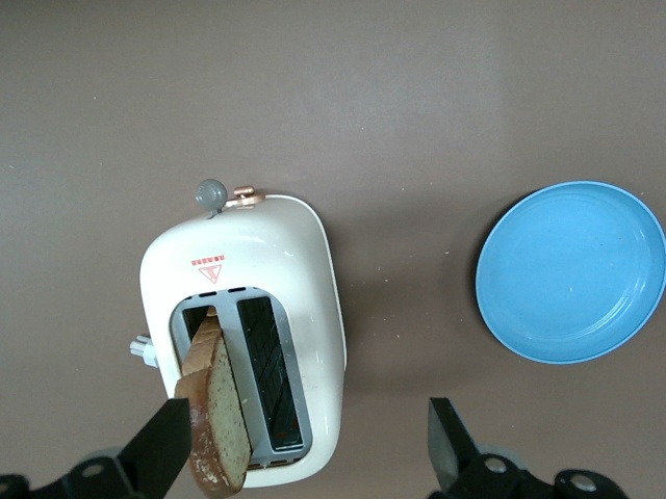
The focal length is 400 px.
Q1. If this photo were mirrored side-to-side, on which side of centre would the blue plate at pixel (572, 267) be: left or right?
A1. left

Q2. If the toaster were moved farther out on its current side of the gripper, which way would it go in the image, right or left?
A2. left

